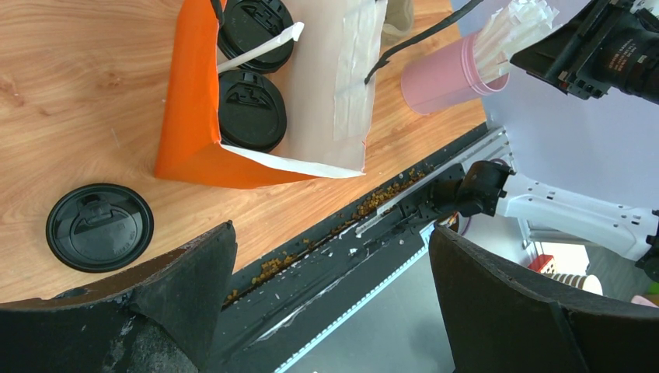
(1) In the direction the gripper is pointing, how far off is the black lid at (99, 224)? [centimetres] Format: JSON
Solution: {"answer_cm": 10.9}
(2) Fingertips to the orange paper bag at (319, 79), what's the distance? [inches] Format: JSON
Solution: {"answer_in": 8.1}
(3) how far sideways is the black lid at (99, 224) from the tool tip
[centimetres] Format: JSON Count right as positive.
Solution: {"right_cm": -24.5}
